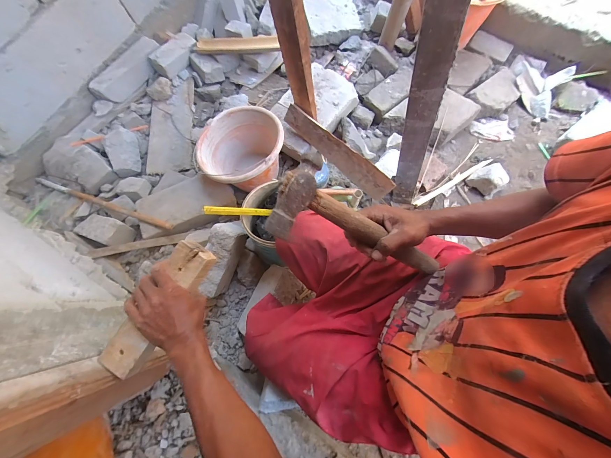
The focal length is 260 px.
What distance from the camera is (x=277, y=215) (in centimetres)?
27.5

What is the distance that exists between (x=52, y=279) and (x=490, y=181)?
46.20 inches

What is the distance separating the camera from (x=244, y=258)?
2.506ft

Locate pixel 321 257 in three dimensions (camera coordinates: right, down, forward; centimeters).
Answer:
(3.0, 5.3, 48.5)

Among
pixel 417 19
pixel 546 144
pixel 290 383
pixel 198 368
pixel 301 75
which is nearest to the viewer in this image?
pixel 198 368

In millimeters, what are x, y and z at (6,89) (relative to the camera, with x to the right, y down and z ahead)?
(-836, -392, 731)

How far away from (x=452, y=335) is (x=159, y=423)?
746 mm

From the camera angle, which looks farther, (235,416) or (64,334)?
(64,334)

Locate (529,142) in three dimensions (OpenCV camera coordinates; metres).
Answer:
(0.770, -0.297, 0.895)

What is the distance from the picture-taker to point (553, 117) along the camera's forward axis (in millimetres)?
913

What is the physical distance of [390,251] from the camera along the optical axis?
346 mm

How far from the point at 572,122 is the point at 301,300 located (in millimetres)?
1109

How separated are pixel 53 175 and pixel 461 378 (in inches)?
46.93

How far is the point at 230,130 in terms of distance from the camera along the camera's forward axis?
0.825 m

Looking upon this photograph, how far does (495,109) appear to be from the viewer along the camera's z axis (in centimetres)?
91.3

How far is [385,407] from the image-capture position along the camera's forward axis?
1.372ft

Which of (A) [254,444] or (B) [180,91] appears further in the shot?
(B) [180,91]

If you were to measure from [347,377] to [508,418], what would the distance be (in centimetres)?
32.1

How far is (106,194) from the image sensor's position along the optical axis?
84.3 centimetres

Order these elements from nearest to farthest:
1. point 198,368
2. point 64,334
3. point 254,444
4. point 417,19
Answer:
1. point 254,444
2. point 198,368
3. point 64,334
4. point 417,19

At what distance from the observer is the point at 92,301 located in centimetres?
58.6

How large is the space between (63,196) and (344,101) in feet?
3.223

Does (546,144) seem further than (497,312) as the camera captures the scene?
Yes
